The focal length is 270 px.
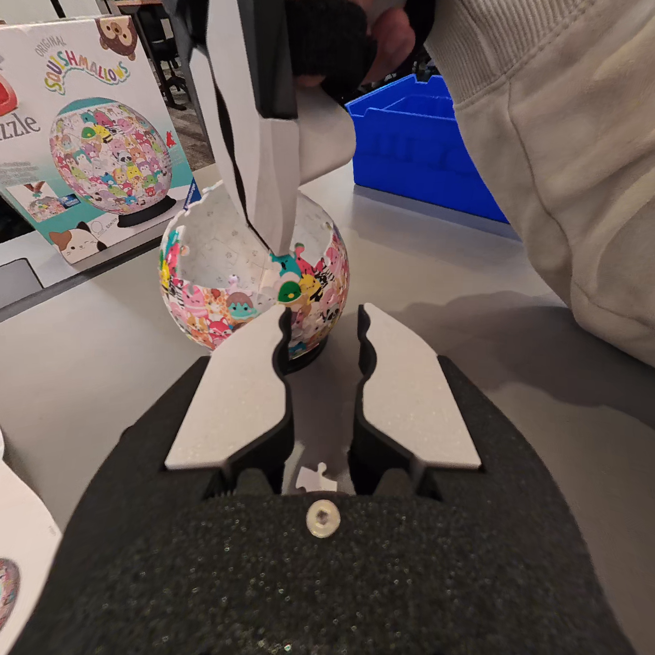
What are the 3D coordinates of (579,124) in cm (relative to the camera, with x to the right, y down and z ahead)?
(12.4, -10.0, 13.5)

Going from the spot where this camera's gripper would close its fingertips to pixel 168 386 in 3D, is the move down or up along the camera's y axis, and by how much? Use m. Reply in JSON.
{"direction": "down", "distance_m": 0.058}

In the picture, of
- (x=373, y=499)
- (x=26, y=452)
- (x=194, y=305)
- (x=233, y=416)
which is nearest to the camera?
(x=373, y=499)

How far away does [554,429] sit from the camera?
191 mm

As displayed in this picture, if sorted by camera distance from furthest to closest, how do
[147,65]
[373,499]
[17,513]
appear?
[147,65] > [17,513] > [373,499]

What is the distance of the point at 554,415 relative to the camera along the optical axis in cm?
19.8

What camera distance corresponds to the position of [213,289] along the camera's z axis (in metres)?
0.14

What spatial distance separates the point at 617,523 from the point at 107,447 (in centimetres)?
32.7

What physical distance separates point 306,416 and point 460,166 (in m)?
0.34

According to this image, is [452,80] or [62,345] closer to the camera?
[452,80]

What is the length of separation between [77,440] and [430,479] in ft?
0.83

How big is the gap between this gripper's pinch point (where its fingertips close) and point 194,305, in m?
0.07

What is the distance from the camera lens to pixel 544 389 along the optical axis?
0.690ft

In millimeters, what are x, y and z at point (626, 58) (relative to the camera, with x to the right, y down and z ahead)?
(123, -111, 113)

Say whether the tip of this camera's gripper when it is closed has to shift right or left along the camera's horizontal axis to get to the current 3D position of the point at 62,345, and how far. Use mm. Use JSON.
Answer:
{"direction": "left", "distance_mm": 247}

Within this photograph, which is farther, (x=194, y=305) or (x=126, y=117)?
(x=126, y=117)

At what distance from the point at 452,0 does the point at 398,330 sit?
0.16m

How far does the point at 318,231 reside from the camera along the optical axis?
0.16 meters

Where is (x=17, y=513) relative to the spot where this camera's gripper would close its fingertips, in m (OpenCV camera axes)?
(-0.193, 0.126, 0.029)

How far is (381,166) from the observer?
39.3 centimetres

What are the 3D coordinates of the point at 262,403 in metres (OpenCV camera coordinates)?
(-0.018, 0.021, 0.076)

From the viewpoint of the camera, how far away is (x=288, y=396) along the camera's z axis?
78mm

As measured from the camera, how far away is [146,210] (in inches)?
14.52

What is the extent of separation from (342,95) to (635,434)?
0.904 ft

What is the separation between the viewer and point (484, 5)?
0.12 m

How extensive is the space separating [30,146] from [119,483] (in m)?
0.38

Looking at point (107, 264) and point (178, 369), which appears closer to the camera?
point (178, 369)
